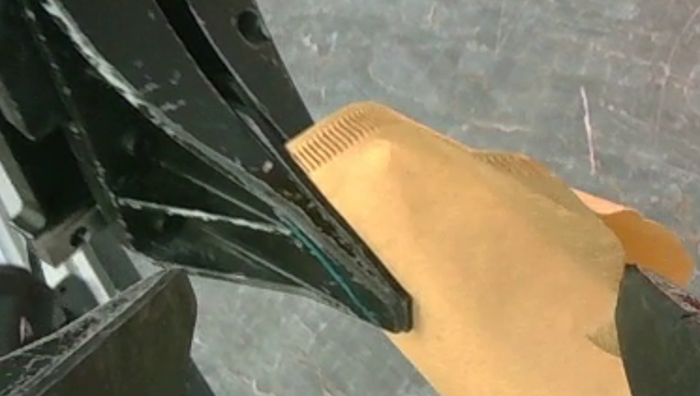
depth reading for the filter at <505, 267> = 19 cm.
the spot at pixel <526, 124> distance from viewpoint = 56 cm.
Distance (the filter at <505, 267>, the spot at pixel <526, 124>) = 39 cm.
